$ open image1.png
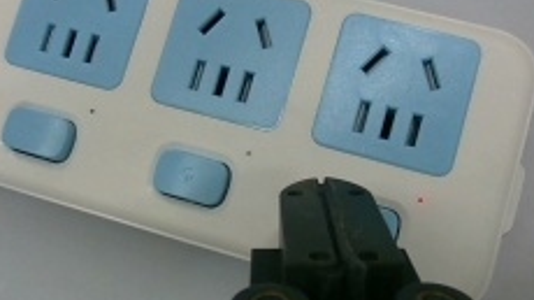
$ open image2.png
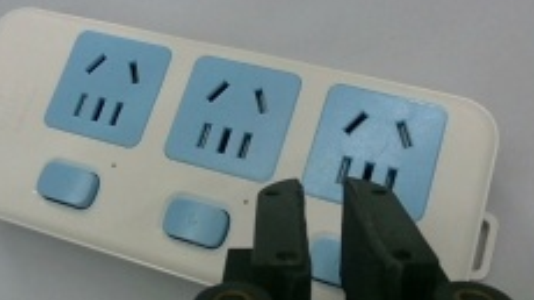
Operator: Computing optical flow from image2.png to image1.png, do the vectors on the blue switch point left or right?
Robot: right
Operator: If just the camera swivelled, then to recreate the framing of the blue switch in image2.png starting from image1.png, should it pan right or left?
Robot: right
